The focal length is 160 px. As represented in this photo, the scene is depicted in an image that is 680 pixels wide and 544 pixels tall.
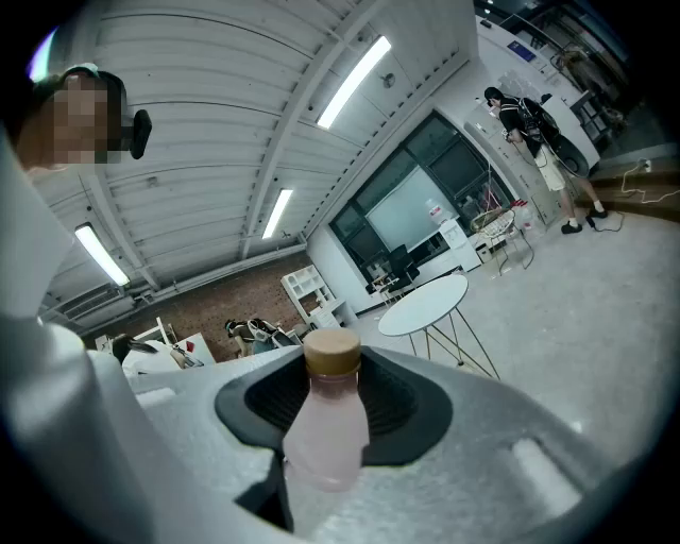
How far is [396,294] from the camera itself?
321.0 centimetres

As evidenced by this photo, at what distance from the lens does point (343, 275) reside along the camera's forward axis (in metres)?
4.093

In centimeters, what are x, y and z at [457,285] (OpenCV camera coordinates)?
(53.6, 8.0, 61.9)

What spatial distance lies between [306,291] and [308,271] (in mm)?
576

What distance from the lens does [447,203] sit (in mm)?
2469

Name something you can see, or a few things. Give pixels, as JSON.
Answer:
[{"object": "tan cap", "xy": [332, 352]}]

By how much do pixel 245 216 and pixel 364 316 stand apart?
10.892 feet

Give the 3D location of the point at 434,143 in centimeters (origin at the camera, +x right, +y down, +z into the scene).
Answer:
(175.4, -223.8, 223.0)

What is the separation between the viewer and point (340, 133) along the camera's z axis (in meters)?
2.075

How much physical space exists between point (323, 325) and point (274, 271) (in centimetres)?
183.7

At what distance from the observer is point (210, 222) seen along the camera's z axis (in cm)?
211.0

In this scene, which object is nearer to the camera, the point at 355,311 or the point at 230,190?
the point at 230,190

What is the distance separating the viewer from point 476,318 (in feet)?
3.960

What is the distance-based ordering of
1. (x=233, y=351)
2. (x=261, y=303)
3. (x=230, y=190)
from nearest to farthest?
(x=230, y=190)
(x=233, y=351)
(x=261, y=303)

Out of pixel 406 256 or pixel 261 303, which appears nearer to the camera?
pixel 406 256

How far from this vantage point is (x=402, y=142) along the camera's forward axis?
8.386ft

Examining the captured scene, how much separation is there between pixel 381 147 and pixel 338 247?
2.411m

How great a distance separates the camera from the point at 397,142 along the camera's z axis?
253.1 centimetres
